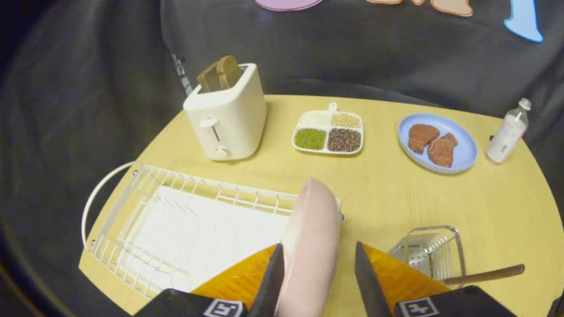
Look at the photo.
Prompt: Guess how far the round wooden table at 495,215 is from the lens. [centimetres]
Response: Somewhere near 26.3 centimeters.

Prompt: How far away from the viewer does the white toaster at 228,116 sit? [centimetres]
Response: 42.3 centimeters.

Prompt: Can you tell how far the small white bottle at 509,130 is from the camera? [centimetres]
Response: I'd say 27.5 centimeters.

